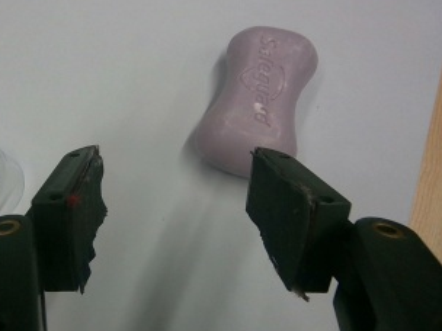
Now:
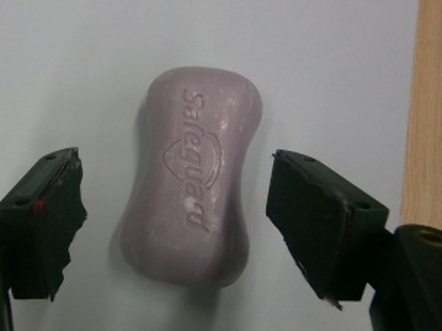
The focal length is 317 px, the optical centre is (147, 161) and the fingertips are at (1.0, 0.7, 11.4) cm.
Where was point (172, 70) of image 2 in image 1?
[250, 27]
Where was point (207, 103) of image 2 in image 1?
[277, 46]
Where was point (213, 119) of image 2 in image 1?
[281, 57]
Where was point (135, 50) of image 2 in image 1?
[219, 21]
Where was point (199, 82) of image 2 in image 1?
[273, 32]
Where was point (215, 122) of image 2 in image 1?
[283, 59]
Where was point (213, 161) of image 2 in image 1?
[278, 83]
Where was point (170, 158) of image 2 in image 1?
[246, 78]
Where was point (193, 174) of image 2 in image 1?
[262, 89]
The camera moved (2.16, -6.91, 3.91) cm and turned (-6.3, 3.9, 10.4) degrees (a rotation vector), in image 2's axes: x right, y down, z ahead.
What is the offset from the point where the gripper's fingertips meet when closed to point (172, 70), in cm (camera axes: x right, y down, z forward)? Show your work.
Same point in image 1: (250, 27)
Lens distortion: small
Without the rotation = (250, 27) rotated by (6.3, -3.9, -10.4) degrees = (202, -29)
Disparity in y = -29 - 70 = -99 px
Pixels from centre = -29 - 161 = -190 px
Depth = (focal length * move down - pixels from centre * move ahead) / disparity = (317 * (-6.91) - (-190) * 3.91) / (-99) = (-2190.47 - (-742.9)) / (-99) = -1447.57 / (-99) = 14.6 cm
Right of the camera = (x - centre x) * depth / focal length = (172 - 147) * 14.6 / 317 = 1.2 cm
Down from the camera = (y - centre y) * depth / focal length = (70 - 161) * 14.6 / 317 = -4.2 cm
From the fingertips = (right, down, depth) - fingertips = (1.2, -4.2, 14.6) - (1.0, 0.7, 11.4) = (0.2, -4.9, 3.2) cm
Between the fingers? no
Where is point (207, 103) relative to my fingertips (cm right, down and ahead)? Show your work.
Same point in image 1: (277, 46)
Lens distortion: small
Without the rotation = (277, 46) rotated by (6.3, -3.9, -10.4) degrees = (232, -13)
Disparity in y = -13 - 103 = -116 px
Pixels from centre = -13 - 161 = -174 px
Depth = (focal length * move down - pixels from centre * move ahead) / disparity = (317 * (-6.91) - (-174) * 3.91) / (-116) = (-2190.47 - (-680.34)) / (-116) = -1510.13 / (-116) = 13.0 cm
Right of the camera = (x - centre x) * depth / focal length = (207 - 147) * 13.0 / 317 = 2.5 cm
Down from the camera = (y - centre y) * depth / focal length = (103 - 161) * 13.0 / 317 = -2.4 cm
From the fingertips = (right, down, depth) - fingertips = (2.5, -2.4, 13.0) - (1.0, 0.7, 11.4) = (1.5, -3.1, 1.6) cm
Between the fingers? no
